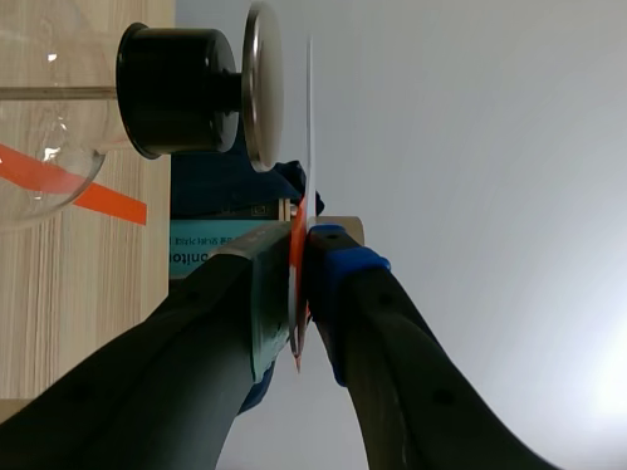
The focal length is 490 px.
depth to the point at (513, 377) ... 1527 millimeters
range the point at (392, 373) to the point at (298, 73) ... 958 millimeters
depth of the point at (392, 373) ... 71 millimeters
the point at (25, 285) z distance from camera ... 287 millimeters
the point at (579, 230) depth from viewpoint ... 1154 millimeters
